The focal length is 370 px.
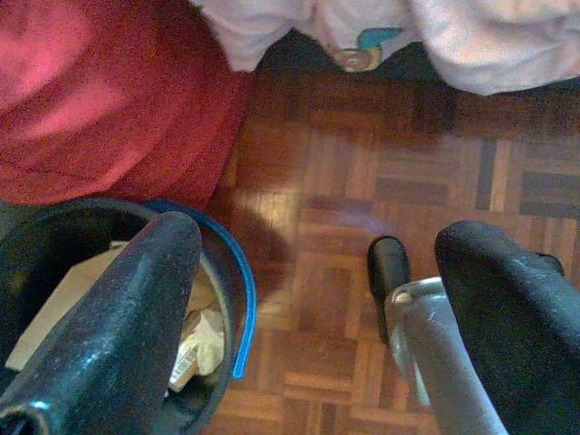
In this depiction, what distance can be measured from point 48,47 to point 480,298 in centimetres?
32.5

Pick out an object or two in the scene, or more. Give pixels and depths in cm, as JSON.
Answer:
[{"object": "parquet floor", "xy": [363, 182], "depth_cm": 64.1}, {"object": "dark bin", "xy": [34, 259], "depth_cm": 45.5}]

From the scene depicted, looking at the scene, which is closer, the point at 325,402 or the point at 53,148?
the point at 53,148

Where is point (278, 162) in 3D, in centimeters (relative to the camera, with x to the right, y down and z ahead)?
(-2.1, -9.5, 65.1)

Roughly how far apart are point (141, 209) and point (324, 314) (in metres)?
0.393

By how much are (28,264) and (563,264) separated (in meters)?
0.816

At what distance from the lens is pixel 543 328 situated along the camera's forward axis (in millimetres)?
62

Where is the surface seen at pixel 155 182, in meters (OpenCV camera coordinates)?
(-0.169, -0.042, 0.457)

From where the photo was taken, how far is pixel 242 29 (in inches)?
15.04

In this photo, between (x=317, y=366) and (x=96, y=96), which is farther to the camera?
(x=317, y=366)

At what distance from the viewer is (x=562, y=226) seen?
2.022 ft

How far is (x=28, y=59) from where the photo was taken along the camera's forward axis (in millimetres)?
256

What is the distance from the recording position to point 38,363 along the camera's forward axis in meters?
0.053

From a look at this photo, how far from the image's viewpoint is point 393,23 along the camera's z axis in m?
0.334

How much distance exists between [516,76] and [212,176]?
43.5cm

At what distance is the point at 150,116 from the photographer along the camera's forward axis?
0.399 meters

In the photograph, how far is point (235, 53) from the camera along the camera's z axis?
1.391ft

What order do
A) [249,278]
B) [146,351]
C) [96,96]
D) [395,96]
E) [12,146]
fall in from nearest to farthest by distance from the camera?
[146,351]
[12,146]
[96,96]
[249,278]
[395,96]
